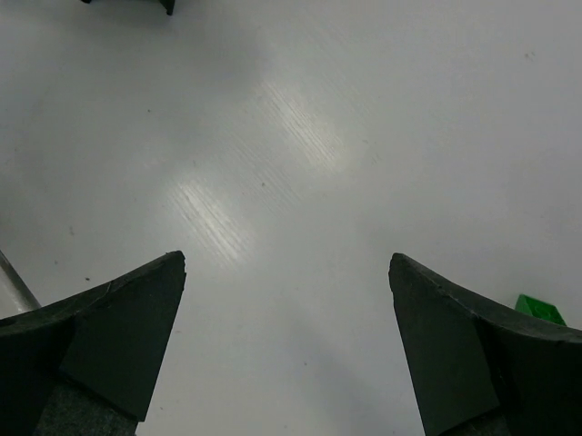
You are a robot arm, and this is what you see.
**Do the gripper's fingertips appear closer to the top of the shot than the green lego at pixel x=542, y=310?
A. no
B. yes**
B.

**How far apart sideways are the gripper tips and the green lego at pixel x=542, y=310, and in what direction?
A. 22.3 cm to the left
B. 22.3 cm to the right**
B.

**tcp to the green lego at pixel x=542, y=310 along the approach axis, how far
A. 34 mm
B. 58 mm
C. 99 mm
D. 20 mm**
B.

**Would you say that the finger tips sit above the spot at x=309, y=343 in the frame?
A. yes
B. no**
A.

